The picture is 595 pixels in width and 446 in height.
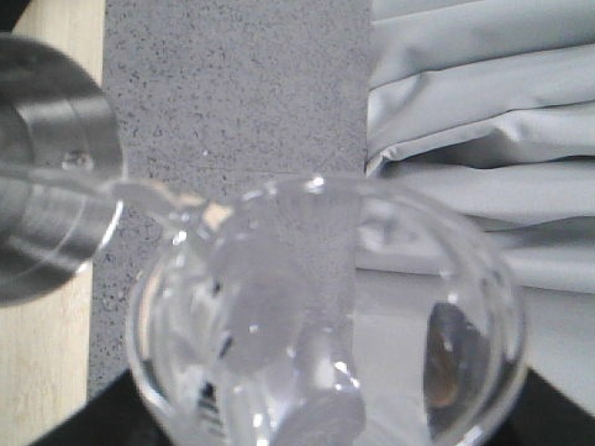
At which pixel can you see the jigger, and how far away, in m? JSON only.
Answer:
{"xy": [6, 185], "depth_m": 0.127}

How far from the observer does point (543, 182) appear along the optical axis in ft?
1.53

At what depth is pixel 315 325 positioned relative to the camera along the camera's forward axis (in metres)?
0.10

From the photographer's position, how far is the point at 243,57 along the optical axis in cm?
39.5

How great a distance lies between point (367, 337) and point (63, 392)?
0.698ft

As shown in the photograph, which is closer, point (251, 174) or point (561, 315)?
point (251, 174)

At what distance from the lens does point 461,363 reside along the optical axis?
90 mm

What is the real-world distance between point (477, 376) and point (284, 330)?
2.8 cm

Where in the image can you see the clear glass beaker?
(327, 334)

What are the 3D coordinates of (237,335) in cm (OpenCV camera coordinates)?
(-0.8, 1.5, 8.4)

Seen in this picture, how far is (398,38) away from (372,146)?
0.10 m

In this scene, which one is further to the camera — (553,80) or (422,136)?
(422,136)

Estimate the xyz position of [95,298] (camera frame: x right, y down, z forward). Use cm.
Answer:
(-9.9, 3.7, 30.8)

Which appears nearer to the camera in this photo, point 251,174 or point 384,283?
point 384,283

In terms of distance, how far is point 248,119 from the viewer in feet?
1.33

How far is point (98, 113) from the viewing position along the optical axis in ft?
0.40

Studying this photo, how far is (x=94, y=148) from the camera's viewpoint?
126mm

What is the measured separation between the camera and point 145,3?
32.0cm
